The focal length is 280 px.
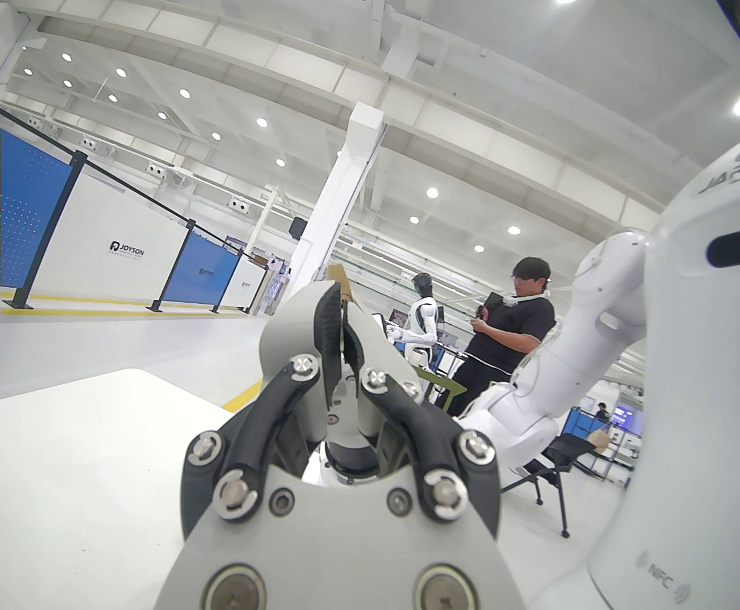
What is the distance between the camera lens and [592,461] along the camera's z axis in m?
4.510

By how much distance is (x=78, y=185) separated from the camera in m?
1.853

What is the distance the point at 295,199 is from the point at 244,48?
2.943m

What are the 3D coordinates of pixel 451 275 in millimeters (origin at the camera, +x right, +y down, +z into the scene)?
(2227, -724, 6070)

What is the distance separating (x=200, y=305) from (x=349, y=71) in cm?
397.4

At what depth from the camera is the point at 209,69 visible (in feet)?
14.060

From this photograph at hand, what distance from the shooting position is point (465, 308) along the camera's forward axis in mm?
6083

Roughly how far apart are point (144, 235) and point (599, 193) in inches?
208.30

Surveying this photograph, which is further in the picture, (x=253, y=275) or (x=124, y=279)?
(x=253, y=275)

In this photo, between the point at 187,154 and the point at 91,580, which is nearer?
the point at 91,580

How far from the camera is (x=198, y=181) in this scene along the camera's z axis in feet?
20.809

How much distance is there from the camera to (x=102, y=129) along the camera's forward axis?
19.996 feet

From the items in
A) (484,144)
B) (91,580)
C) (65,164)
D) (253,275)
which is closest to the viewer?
(91,580)

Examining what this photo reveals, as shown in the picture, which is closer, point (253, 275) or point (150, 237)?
point (150, 237)

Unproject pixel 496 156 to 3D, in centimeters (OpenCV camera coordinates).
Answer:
(187.3, -193.1, 343.1)

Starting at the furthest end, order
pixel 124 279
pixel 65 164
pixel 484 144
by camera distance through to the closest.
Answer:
pixel 484 144 → pixel 124 279 → pixel 65 164

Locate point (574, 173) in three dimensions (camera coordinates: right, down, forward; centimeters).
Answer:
(286.6, -171.5, 335.0)

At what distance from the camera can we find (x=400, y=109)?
348.6 centimetres

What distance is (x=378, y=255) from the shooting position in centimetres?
611.1

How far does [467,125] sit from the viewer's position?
135.35 inches

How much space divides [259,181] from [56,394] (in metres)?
6.876

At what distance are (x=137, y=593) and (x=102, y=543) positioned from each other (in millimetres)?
67

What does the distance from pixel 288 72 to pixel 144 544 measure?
4881 mm
